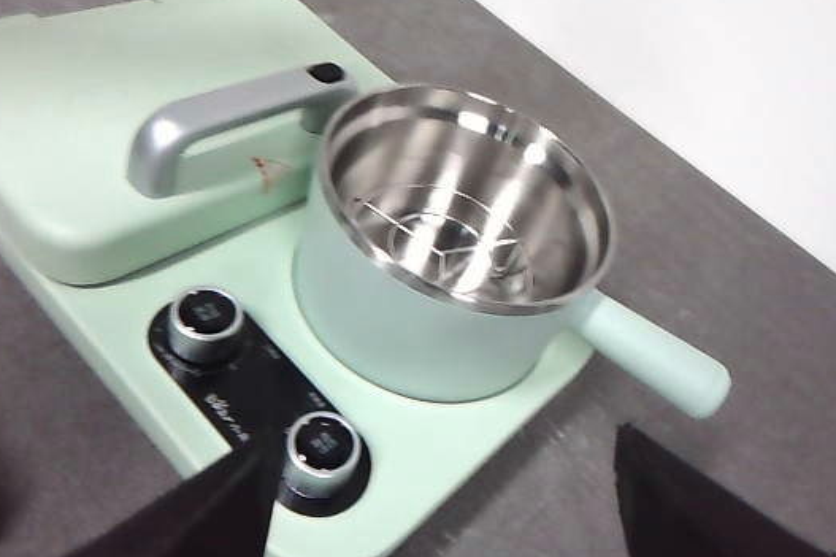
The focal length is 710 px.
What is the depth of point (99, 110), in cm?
38.3
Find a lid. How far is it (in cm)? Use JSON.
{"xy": [40, 100], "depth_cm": 37.5}
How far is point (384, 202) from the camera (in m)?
0.41
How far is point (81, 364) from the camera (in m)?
0.39
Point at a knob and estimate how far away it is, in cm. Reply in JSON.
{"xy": [205, 314], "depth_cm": 34.1}
